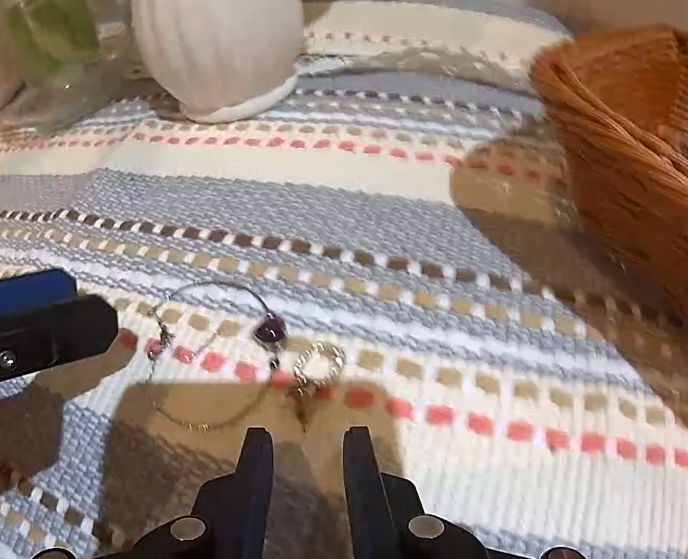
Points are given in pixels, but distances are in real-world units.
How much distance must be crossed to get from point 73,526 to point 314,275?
0.123 m

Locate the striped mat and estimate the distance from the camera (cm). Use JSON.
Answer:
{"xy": [394, 235], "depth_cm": 17.7}

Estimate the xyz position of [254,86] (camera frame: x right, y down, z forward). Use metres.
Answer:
(-0.047, -0.107, 0.228)

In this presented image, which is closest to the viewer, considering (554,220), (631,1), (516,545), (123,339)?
(516,545)

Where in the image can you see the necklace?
(248, 360)

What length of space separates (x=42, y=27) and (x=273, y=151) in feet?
0.674

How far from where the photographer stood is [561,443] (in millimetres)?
119

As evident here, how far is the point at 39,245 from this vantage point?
0.193 meters

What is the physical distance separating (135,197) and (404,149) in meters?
0.135

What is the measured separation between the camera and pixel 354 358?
14.4 centimetres

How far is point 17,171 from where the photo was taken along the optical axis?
0.829ft

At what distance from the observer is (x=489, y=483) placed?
11.5cm

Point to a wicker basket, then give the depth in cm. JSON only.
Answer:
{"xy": [687, 235], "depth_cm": 10.2}

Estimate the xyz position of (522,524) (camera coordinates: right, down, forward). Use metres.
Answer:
(0.051, 0.067, 0.106)

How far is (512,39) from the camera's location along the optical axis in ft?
0.793

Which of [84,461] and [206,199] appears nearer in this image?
[84,461]

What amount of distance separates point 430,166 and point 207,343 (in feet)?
0.412

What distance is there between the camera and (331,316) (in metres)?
0.155

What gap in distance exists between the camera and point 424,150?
0.689 feet
